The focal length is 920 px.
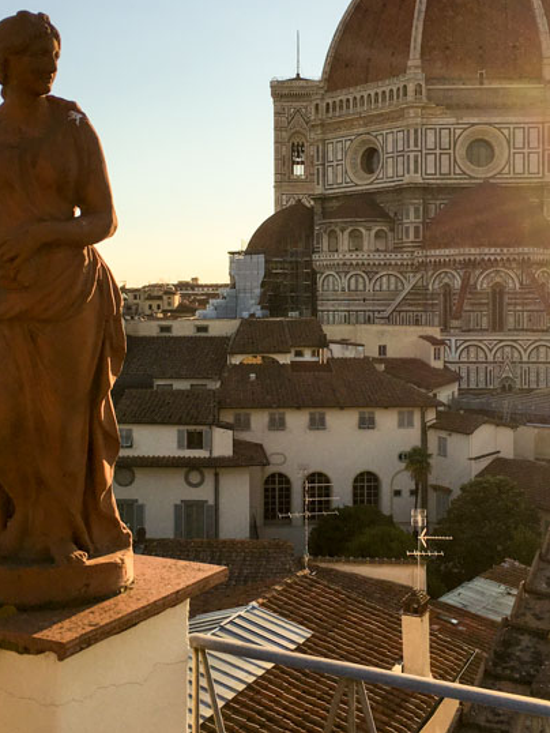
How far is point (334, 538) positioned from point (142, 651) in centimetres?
2018

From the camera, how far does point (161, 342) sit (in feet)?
105

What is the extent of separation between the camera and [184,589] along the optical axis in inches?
109

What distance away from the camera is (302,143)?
71.2 m

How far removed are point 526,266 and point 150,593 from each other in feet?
139

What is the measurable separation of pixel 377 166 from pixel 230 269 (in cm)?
1068

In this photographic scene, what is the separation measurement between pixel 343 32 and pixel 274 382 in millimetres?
37278

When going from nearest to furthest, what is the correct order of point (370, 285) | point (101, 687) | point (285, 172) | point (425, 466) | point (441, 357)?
point (101, 687) < point (425, 466) < point (441, 357) < point (370, 285) < point (285, 172)

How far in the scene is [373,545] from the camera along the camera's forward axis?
20.2 meters

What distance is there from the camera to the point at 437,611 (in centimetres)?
1267

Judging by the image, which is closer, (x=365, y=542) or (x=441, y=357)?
(x=365, y=542)

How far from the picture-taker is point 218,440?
21626 millimetres

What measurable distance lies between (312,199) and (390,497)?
3386 cm

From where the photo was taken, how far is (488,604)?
1371 cm

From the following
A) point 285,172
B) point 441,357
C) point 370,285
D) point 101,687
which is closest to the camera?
point 101,687

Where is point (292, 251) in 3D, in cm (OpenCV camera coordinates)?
(102, -687, 5435)

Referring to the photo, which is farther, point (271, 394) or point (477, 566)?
point (271, 394)

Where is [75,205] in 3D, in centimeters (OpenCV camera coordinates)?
(-59, -48, 272)

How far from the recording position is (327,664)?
2584mm

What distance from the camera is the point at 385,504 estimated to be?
25234 millimetres

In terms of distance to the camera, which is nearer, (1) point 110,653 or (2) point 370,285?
(1) point 110,653

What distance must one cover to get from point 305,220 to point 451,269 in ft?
46.6

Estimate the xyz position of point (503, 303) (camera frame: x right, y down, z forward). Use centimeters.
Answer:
(1084, -301, 4310)
